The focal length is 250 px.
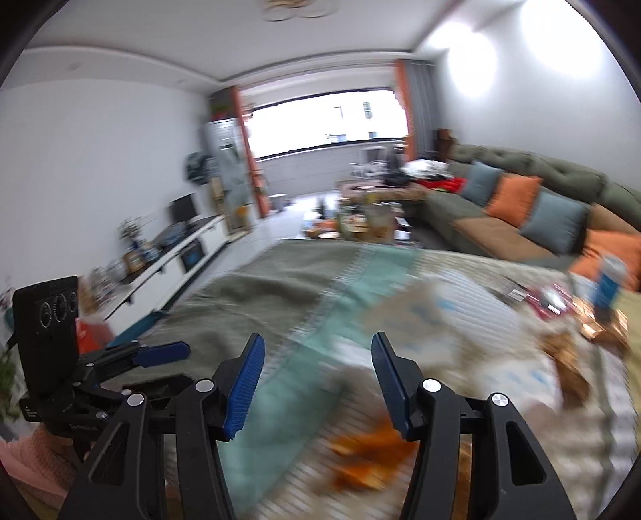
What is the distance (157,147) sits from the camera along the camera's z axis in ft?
6.25

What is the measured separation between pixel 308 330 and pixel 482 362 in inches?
6.97

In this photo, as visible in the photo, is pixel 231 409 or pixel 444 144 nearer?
pixel 231 409

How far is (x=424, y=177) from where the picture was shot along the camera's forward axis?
2.30 metres

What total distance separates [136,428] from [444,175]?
2.77 meters

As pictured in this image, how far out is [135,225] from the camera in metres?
1.63

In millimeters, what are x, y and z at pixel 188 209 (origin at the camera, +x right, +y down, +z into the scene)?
(-1420, -732, 2393)

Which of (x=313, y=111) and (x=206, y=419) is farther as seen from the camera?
(x=313, y=111)

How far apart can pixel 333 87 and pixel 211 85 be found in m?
2.17

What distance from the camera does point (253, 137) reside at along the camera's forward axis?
408.3cm

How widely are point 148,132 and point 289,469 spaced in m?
2.81

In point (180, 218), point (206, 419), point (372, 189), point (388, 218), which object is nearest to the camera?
point (206, 419)

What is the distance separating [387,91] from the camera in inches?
133.83

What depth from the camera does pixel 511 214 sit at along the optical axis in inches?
46.25

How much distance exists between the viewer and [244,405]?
78 mm

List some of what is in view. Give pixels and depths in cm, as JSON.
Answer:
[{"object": "peel", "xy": [373, 452], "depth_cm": 13.4}]

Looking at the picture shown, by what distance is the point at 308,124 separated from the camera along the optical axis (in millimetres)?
3949

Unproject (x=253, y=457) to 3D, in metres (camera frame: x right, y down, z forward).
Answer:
(-0.049, 0.141, 0.147)
